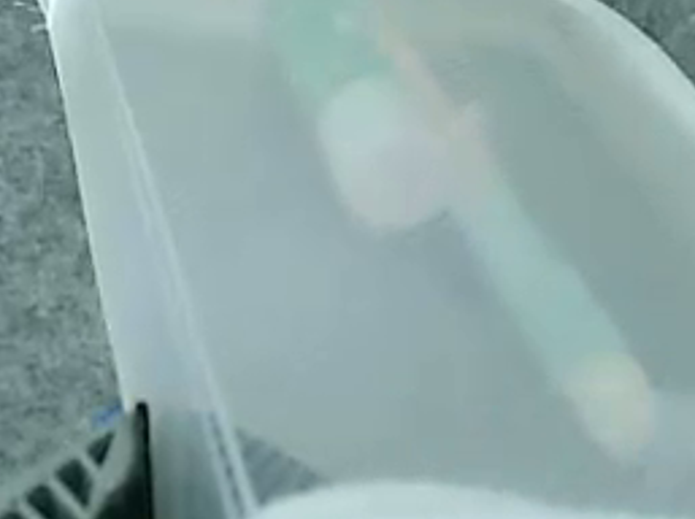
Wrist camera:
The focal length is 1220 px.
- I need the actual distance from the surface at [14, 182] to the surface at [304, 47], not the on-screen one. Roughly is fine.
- Somewhere around 0.08 m.
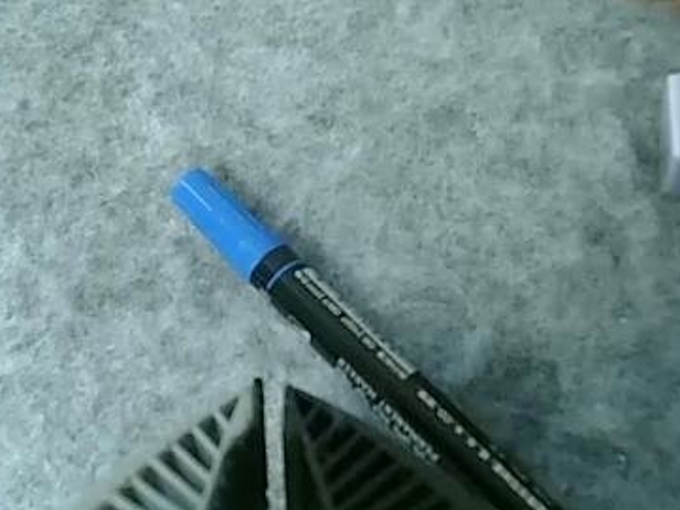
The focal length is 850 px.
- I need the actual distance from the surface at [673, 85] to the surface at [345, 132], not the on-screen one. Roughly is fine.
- Somewhere around 0.06 m.
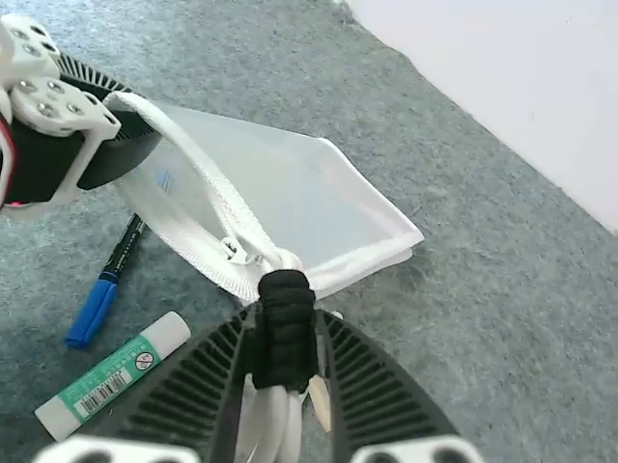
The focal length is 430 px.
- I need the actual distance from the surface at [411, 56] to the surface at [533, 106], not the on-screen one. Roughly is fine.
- Somewhere around 0.15 m.
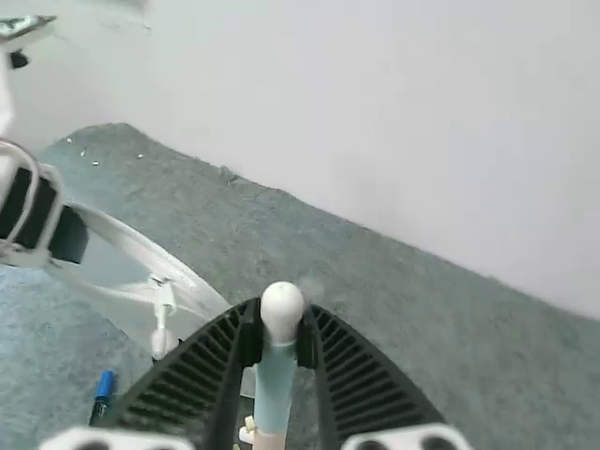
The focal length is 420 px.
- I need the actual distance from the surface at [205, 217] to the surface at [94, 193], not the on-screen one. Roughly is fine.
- Somewhere around 0.15 m.
